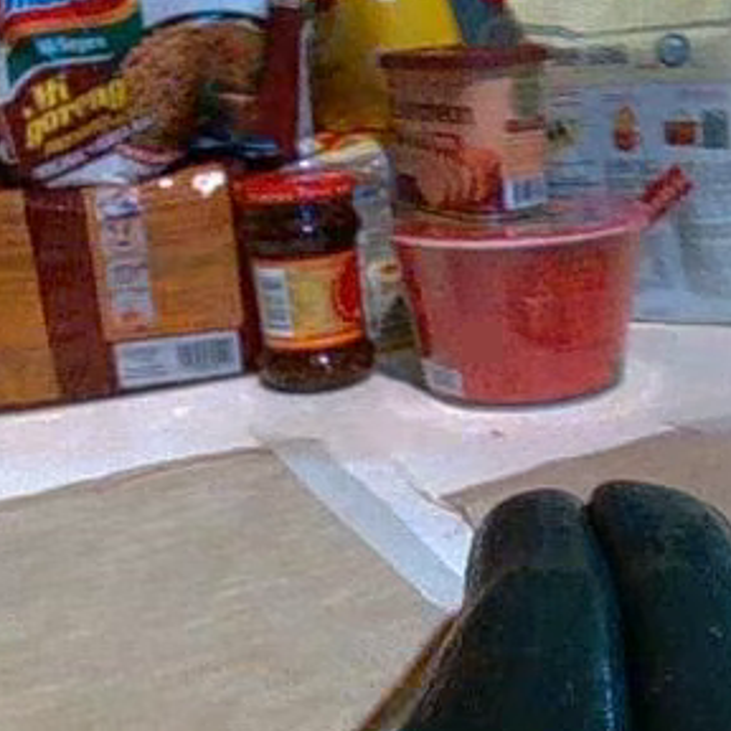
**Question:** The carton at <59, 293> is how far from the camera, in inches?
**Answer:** The carton at <59, 293> sits about 19.7 in away.

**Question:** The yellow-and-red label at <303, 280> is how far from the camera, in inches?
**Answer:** The yellow-and-red label at <303, 280> sits about 19.8 in away.

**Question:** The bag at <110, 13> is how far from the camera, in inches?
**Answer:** The bag at <110, 13> sits about 18.6 in away.

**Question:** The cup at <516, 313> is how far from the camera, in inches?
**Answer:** The cup at <516, 313> sits about 18.2 in away.

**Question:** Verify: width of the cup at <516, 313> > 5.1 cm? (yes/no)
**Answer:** Yes.

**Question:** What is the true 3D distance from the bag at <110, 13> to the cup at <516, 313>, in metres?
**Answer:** About 0.234 m apart.

